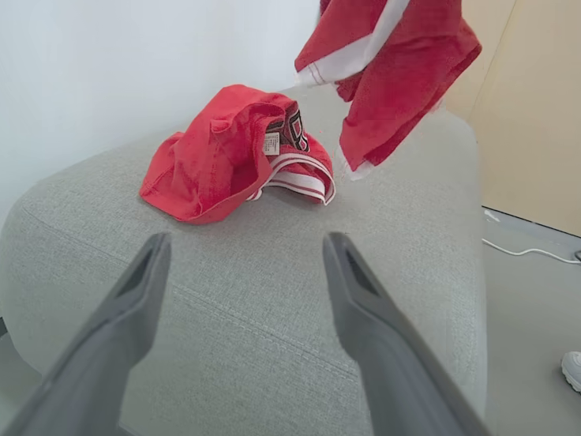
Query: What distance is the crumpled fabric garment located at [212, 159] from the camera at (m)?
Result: 0.38 meters.
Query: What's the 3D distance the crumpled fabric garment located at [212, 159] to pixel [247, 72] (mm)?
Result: 845 millimeters.
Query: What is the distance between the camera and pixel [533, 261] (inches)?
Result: 50 inches.
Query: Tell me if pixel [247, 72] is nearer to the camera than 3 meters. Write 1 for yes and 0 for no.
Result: 1
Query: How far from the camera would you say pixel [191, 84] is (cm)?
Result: 89 centimeters.
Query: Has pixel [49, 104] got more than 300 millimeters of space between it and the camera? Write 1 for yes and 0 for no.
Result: 1
